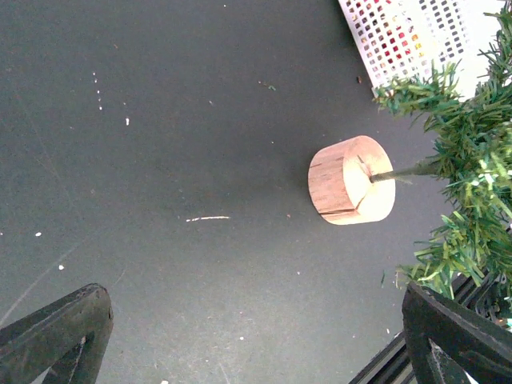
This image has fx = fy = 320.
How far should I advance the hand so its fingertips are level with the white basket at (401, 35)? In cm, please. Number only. 36.6
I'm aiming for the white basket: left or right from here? right
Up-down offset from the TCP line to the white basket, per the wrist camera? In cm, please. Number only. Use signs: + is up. 8.3
